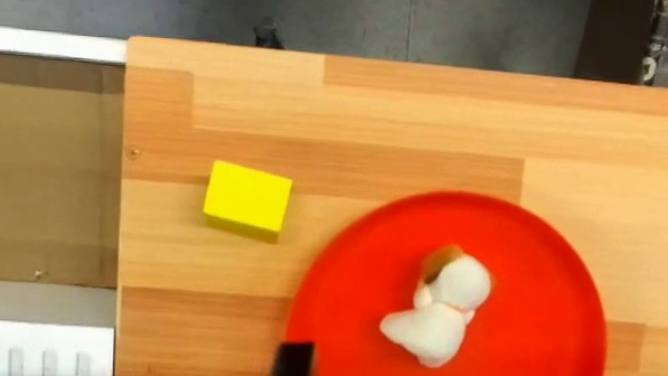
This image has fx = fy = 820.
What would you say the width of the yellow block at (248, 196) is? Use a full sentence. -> The physical width of the yellow block at (248, 196) comes out to 4.3 centimetres.
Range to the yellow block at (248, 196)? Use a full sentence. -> The range from the camera to the yellow block at (248, 196) is 42.7 centimetres.
